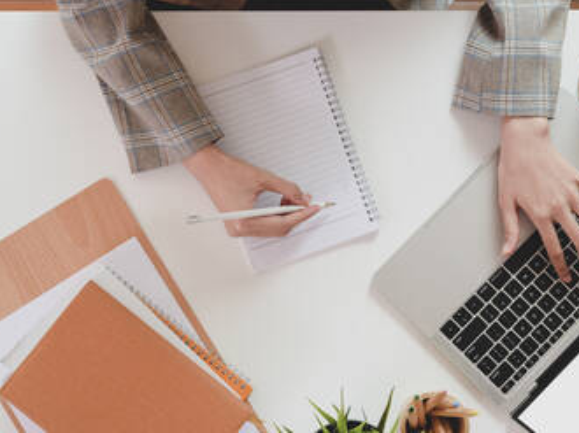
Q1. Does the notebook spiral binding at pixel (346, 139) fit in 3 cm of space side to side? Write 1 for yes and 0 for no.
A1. 1

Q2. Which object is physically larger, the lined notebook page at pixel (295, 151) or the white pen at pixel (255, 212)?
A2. The lined notebook page.

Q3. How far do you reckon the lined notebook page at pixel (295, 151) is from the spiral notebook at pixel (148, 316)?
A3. 23.8 cm.

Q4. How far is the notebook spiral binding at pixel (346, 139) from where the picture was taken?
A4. 68.0 cm.

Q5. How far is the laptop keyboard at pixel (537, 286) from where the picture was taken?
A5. 65.7 cm.

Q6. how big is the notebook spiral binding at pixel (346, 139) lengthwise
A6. 19.1 cm.

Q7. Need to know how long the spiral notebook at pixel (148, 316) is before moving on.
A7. 23.0 cm.

